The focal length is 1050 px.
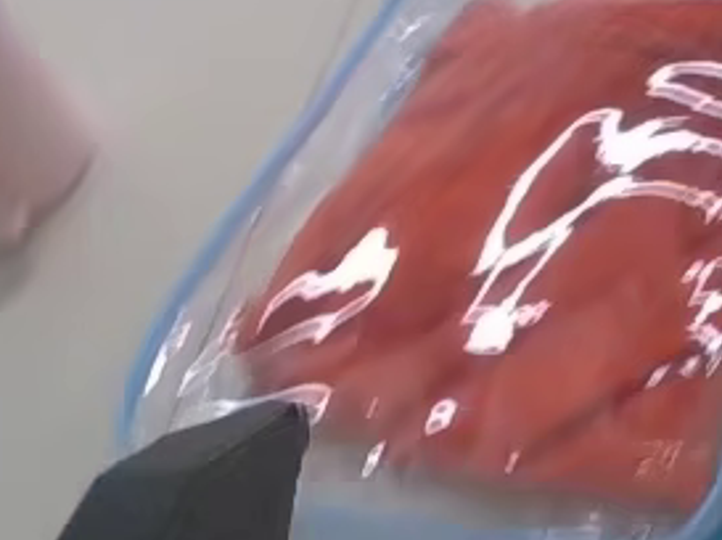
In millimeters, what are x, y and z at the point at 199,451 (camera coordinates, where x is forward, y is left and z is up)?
(84, 12, -14)

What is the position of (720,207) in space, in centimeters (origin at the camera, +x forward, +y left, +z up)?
(27.3, -9.7, 1.7)

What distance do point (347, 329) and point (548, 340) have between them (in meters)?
0.059

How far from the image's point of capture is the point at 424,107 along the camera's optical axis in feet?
1.118

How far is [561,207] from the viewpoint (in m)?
0.288

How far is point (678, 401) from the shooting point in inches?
9.57

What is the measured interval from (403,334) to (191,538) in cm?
21.1

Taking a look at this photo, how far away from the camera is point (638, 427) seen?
0.243 meters

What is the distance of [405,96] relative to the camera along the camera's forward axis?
358 millimetres

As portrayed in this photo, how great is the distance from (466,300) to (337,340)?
0.038 meters

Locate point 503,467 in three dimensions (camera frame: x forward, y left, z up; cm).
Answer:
(25.4, -3.5, -4.9)

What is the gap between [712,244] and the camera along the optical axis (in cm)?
26.6

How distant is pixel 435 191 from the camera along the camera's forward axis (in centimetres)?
31.1

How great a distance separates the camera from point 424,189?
1.027ft

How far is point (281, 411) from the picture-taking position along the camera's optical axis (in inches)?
3.81

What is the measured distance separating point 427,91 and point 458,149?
0.121 ft

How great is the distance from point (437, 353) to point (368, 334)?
23mm
